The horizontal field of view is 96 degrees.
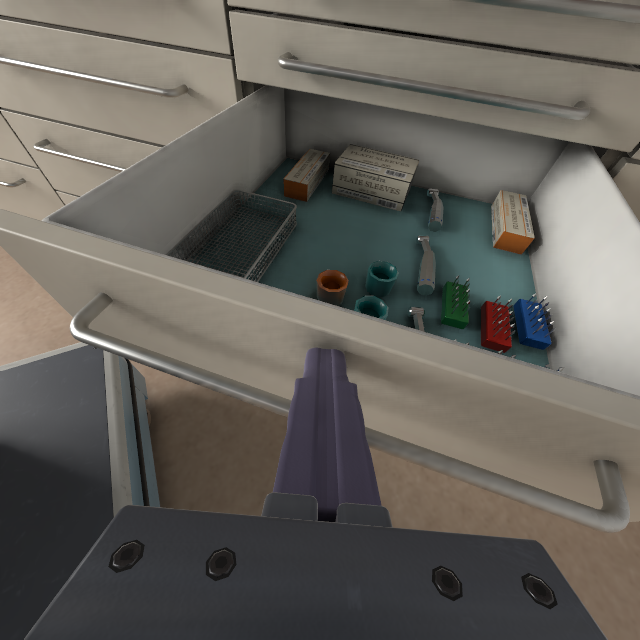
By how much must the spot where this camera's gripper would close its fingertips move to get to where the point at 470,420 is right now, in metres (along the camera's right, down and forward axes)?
(0.090, 0.038, 0.010)

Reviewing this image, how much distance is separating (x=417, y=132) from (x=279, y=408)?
0.488m

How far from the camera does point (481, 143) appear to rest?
440 mm

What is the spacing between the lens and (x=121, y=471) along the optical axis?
0.426 meters

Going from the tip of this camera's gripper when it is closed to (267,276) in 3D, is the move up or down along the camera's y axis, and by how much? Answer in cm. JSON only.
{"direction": "up", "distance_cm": 7.8}

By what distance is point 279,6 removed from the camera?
1.080 ft

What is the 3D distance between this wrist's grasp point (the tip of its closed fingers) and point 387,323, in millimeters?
43

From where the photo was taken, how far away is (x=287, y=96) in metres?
0.477

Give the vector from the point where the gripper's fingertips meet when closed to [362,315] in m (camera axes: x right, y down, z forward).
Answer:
(0.023, -0.027, 0.004)

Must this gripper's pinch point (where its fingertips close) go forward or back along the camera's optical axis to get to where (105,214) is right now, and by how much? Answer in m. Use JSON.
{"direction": "forward", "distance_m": 0.077}

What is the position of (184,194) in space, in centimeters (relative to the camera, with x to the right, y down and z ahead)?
(-15.4, -14.2, 32.5)

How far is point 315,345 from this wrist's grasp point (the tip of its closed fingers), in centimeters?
1.1

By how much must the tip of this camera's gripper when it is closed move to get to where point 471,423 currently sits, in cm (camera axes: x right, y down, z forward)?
(9.2, 4.0, 1.2)

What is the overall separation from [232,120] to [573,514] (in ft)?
1.582

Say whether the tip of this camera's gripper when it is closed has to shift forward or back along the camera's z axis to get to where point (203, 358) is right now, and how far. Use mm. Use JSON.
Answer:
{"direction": "forward", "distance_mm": 77}

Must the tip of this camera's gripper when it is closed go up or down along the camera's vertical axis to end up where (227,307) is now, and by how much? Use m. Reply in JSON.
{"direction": "up", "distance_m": 0.032}

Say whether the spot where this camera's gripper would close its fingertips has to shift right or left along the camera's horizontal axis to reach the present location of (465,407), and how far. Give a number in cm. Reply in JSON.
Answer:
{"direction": "right", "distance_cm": 8.2}

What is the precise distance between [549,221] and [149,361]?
19.72 inches

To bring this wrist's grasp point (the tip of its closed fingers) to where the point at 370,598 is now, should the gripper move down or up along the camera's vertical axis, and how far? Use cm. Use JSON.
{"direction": "down", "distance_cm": 1.8}

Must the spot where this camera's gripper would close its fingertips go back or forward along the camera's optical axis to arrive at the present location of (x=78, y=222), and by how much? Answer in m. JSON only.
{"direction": "forward", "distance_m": 0.058}
